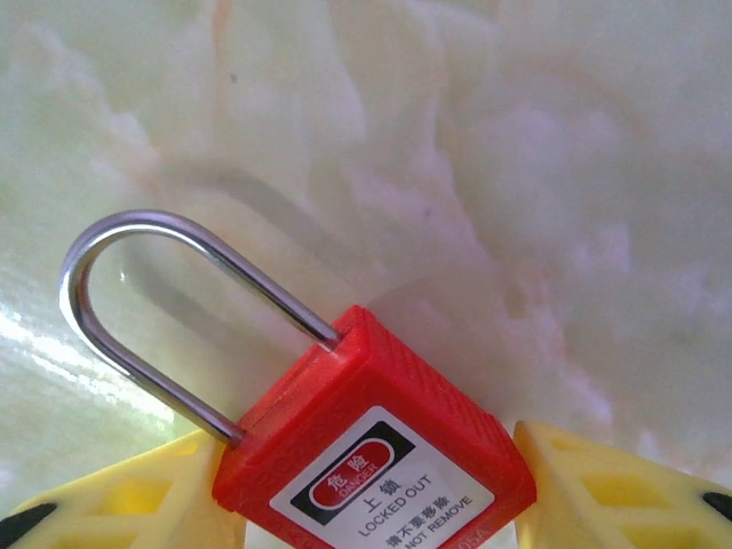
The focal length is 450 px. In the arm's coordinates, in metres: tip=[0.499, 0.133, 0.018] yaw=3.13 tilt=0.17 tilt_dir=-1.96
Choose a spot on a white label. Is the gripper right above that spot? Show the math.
White label: pixel (380, 491)
Spot straight below the gripper: (377, 449)
Offset right in the picture ≈ 0.000 m
Offset up in the picture ≈ 0.004 m
Picture right, in the arm's axes = (cos(yaw), sin(yaw)) = (cos(3.13), sin(3.13)) = (-1.000, 0.012)
Picture up, in the arm's axes = (-sin(yaw), cos(yaw)) = (-0.012, -1.000)
Move = offset right × picture right + offset up × picture up = 0.000 × (-1.000, 0.012) + 0.004 × (-0.012, -1.000) = (0.000, -0.004) m
Target = tip + move = (0.499, 0.133) + (0.000, -0.004) = (0.499, 0.129) m
Length of the move = √(0.000² + (-0.004)²) = 0.004 m
Lined up (within 0.02 m)? 0.004 < 0.02, so yes
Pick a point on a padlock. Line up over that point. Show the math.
Padlock: pixel (364, 452)
Spot straight below the gripper: (377, 449)
Offset right in the picture ≈ -0.003 m
Offset up in the picture ≈ 0.012 m
Picture right, in the arm's axes = (cos(yaw), sin(yaw)) = (cos(3.13), sin(3.13)) = (-1.000, 0.012)
Picture up, in the arm's axes = (-sin(yaw), cos(yaw)) = (-0.012, -1.000)
Move = offset right × picture right + offset up × picture up = -0.003 × (-1.000, 0.012) + 0.012 × (-0.012, -1.000) = (0.003, -0.012) m
Target = tip + move = (0.499, 0.133) + (0.003, -0.012) = (0.502, 0.121) m
Length of the move = √(0.003² + (-0.012)²) = 0.012 m
Lined up before moving (within 0.02 m)? 0.012 < 0.02, so yes
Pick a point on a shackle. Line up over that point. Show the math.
Shackle: pixel (110, 229)
Spot straight below the gripper: (377, 449)
Offset right in the picture ≈ -0.045 m
Offset up in the picture ≈ 0.049 m
Picture right, in the arm's axes = (cos(yaw), sin(yaw)) = (cos(3.13), sin(3.13)) = (-1.000, 0.012)
Picture up, in the arm's axes = (-sin(yaw), cos(yaw)) = (-0.012, -1.000)
Move = offset right × picture right + offset up × picture up = -0.045 × (-1.000, 0.012) + 0.049 × (-0.012, -1.000) = (0.044, -0.050) m
Target = tip + move = (0.499, 0.133) + (0.044, -0.050) = (0.543, 0.083) m
Length of the move = √(0.044² + (-0.050)²) = 0.067 m
Lined up before moving (within 0.02 m)? 0.067 ≥ 0.02, so no
